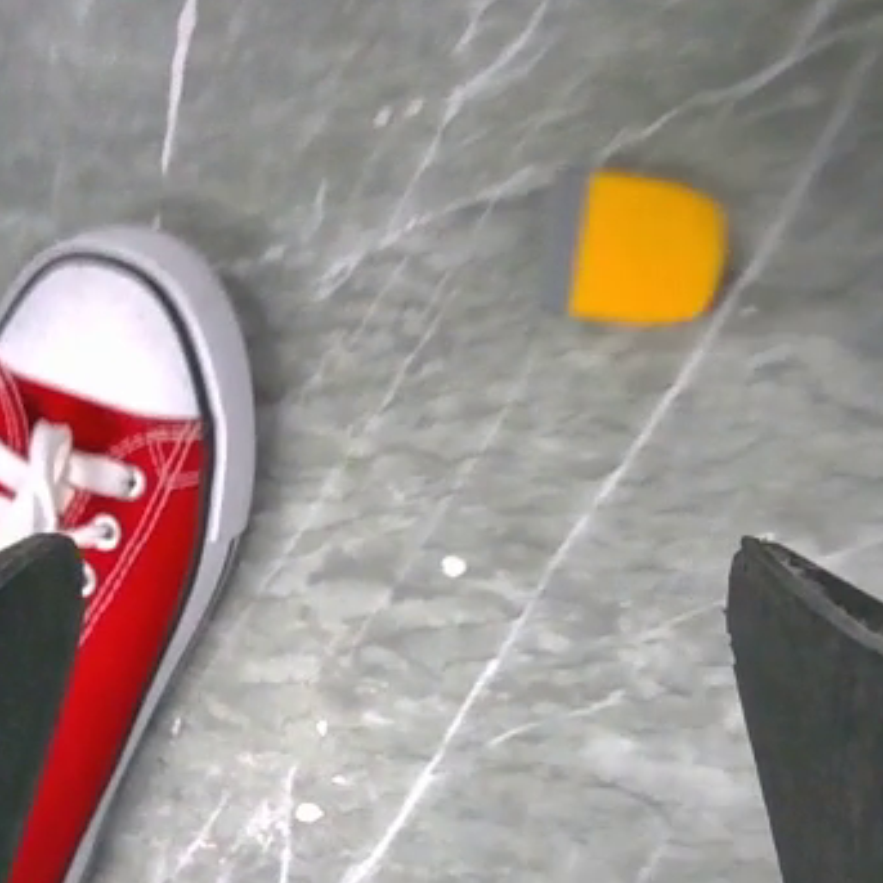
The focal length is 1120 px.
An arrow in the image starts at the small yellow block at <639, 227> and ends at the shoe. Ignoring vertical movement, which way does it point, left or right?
Left.

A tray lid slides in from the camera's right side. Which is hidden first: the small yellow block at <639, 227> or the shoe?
The small yellow block.

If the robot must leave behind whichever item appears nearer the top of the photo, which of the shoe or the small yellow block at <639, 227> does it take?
The shoe.

